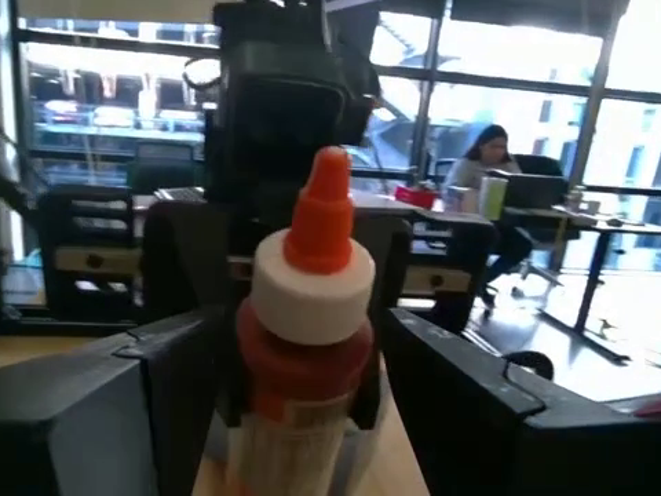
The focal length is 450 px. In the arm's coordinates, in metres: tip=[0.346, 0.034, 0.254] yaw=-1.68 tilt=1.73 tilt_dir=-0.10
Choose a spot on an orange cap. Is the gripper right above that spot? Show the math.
Orange cap: at (318, 239)
Going straight down, the gripper lands at: (302, 439)
Error right in the image ≈ -0.001 m
Error up in the image ≈ -0.011 m (measured in the arm's xy plane; from this camera angle, the point appears above the landing spot)
Image right, in the arm's axes = (cos(yaw), sin(yaw)) = (cos(-1.68), sin(-1.68)) = (-0.109, -0.994)
Image up, in the arm's axes = (-sin(yaw), cos(yaw)) = (0.994, -0.109)
Move = error right × image right + error up × image up = -0.001 × (-0.109, -0.994) + (-0.011) × (0.994, -0.109) = (-0.011, 0.002) m
Goal = tip + move = (0.346, 0.034) + (-0.011, 0.002) = (0.335, 0.036) m
Distance to move = √((-0.011)² + 0.002²) = 0.011 m
Lined up (within 0.02 m)? 0.011 < 0.02, so yes
